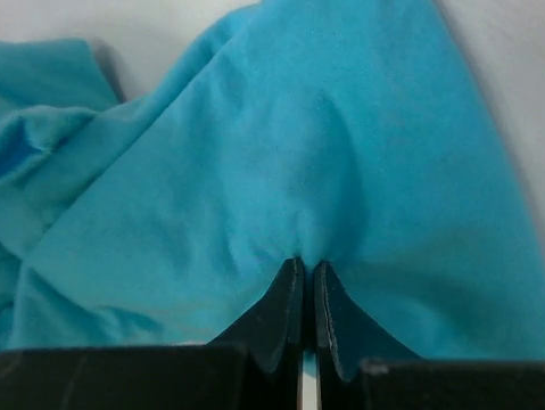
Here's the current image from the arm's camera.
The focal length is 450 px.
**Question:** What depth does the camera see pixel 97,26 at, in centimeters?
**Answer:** 23.5 centimeters

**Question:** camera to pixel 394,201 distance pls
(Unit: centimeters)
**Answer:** 14.4 centimeters

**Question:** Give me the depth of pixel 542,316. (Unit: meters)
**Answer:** 0.133 meters

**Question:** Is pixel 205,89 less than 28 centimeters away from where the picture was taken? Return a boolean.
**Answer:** True

